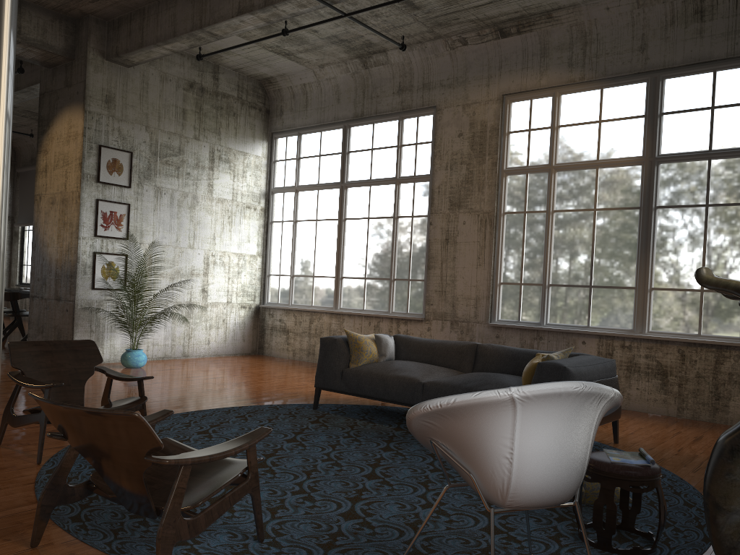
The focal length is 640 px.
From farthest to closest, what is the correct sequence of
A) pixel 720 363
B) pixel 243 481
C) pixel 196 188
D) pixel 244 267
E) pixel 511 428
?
pixel 244 267 → pixel 196 188 → pixel 720 363 → pixel 243 481 → pixel 511 428

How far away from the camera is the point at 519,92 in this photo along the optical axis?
9.32 m

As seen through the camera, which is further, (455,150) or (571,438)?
(455,150)

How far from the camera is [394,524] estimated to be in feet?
12.2

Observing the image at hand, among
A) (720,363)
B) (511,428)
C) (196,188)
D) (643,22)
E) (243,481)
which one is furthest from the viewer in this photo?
(196,188)

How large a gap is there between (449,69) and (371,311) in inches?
161

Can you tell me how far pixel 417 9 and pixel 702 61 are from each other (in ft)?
12.2

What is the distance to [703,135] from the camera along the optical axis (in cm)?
783

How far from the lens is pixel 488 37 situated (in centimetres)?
943

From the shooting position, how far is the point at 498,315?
9.46 meters

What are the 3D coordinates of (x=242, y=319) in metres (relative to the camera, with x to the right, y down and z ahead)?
(-2.44, 0.41, 12.23)

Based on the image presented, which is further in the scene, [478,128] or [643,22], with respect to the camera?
[478,128]

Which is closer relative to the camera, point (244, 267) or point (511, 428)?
point (511, 428)

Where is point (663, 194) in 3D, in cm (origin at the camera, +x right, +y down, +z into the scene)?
(370, -131, 810)

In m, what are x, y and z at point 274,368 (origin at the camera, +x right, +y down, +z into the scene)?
(-1.56, 1.16, 10.49)

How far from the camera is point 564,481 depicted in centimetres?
260

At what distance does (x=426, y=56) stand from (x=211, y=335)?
240 inches

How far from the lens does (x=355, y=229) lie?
441 inches

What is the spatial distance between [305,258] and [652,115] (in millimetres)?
6306

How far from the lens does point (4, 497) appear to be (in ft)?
12.5

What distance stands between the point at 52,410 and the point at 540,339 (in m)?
7.18

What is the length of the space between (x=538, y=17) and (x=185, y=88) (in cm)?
591

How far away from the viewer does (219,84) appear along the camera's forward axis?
37.9 feet
